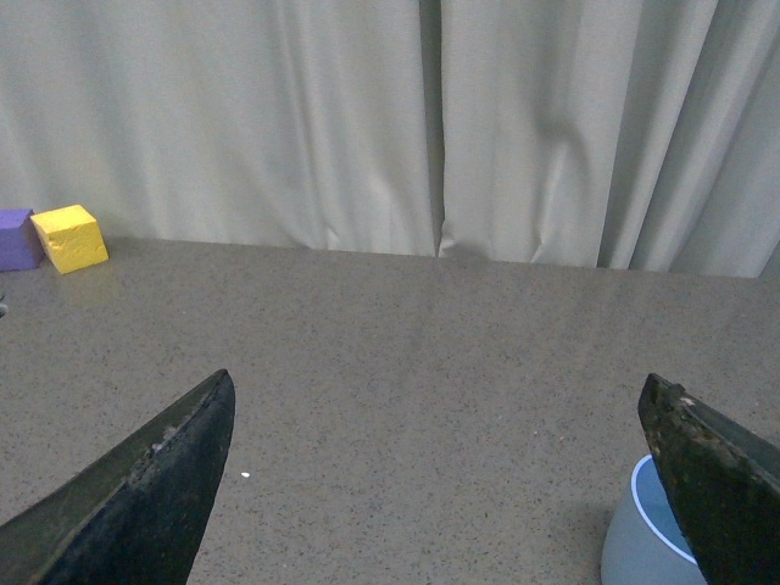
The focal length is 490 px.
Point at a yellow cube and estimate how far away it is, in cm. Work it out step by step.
Location: (68, 232)
Opposite edges: (60, 208), (80, 268)
Span in pixels = sqrt((80 - 60)^2 + (268 - 208)^2) = 63 px
True span: about 8.3 cm
Distance = focal length * true span / span in pixels = 490 * 8.3 / 63 = 64.6 cm
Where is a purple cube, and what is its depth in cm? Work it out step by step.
Location: (20, 244)
Opposite edges: (21, 209), (21, 268)
Span in pixels = 268 - 209 = 59 px
True span: about 7.7 cm
Distance = focal length * true span / span in pixels = 490 * 7.7 / 59 = 63.9 cm
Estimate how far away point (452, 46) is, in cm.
54.6
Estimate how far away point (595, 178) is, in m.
0.626
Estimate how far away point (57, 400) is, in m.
0.439
